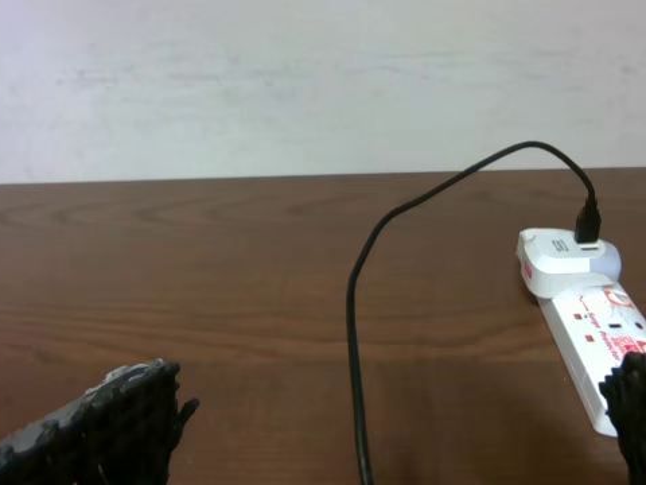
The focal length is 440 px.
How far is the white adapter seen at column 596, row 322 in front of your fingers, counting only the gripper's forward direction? I'd say 18.4 centimetres.
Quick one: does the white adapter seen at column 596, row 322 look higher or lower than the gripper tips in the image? In the image, the white adapter seen at column 596, row 322 appears higher than the gripper tips.
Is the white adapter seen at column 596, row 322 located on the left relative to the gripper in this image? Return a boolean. false
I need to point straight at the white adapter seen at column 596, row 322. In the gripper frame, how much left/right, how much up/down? Move the gripper 14.8 centimetres right and 10.9 centimetres down.
